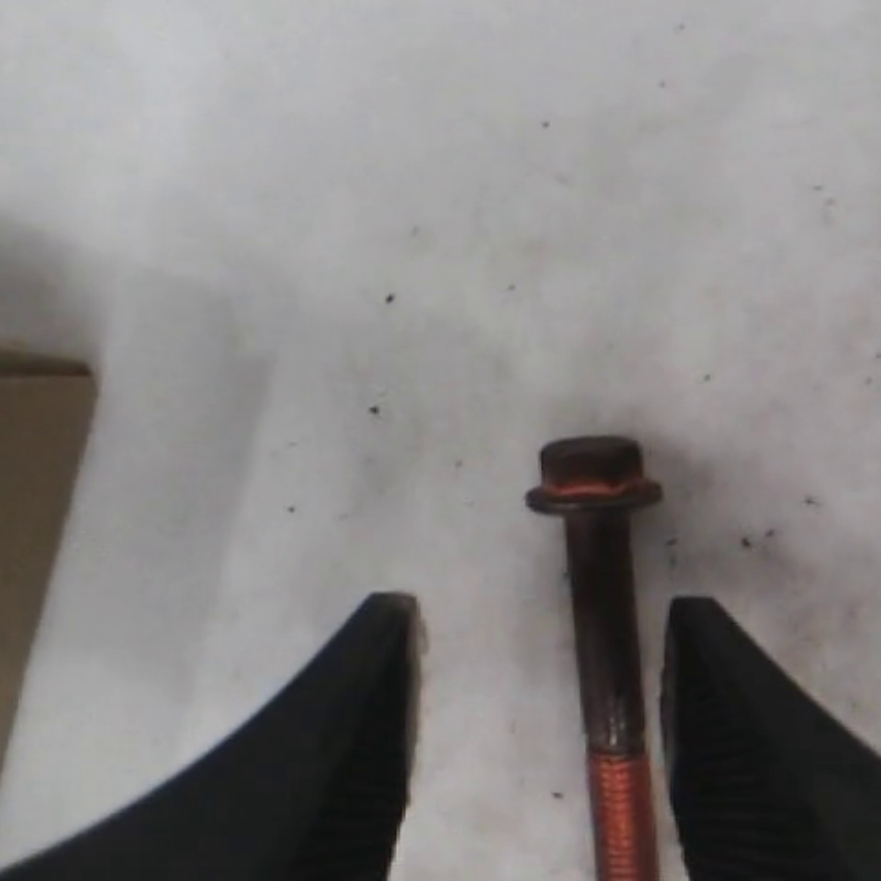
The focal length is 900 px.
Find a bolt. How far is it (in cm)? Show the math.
Location: (602, 586)
Edges: (593, 437), (593, 836)
Apparent size = 836 - 437 = 399 px
Real size ~ 6.2 cm
Depth = focal length * real size / apparent size = 900 * 6.2 / 399 = 14.0 cm
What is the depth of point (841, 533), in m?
0.14
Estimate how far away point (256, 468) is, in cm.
15.1
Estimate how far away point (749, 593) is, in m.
0.14
